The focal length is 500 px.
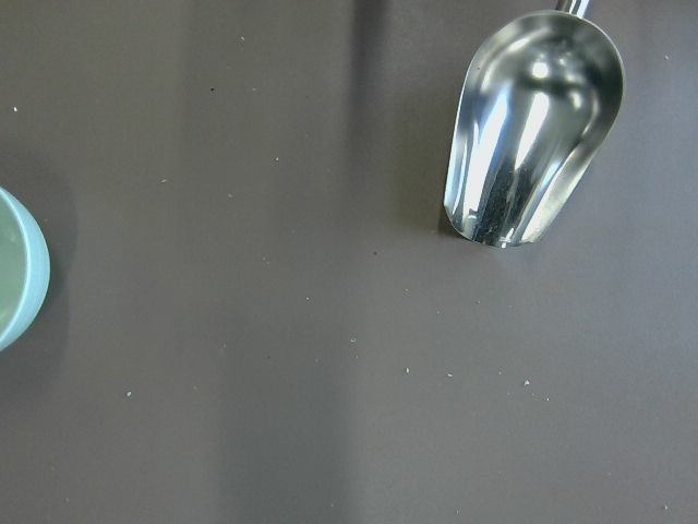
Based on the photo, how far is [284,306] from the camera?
14.01 inches

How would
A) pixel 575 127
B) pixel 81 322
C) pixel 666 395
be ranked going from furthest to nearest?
1. pixel 81 322
2. pixel 666 395
3. pixel 575 127

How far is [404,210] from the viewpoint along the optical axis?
354 mm

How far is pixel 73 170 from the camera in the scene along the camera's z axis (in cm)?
37.1

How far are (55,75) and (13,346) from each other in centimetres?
20.2

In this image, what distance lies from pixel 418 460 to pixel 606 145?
25.2cm

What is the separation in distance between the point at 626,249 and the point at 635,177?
50 mm

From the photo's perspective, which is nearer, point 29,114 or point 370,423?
point 370,423

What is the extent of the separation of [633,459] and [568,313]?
0.105 metres

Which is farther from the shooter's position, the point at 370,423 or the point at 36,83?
the point at 36,83

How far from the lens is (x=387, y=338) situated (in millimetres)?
350

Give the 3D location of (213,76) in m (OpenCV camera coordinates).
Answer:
(-0.100, -0.134, 0.367)

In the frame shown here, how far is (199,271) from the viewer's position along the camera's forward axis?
36.1 centimetres

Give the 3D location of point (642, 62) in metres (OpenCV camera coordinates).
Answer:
(0.203, -0.137, 0.348)

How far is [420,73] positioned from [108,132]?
0.231 m

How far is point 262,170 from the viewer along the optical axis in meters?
0.362

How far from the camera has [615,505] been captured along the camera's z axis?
0.335 m

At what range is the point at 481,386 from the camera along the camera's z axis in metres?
0.345

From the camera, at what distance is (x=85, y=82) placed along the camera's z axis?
0.373 meters

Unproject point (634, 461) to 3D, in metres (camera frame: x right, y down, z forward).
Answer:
(0.190, 0.134, 0.336)

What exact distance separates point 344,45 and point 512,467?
0.317 metres

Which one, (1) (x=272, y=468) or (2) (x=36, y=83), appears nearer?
(1) (x=272, y=468)

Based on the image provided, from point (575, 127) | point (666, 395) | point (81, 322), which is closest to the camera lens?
point (575, 127)
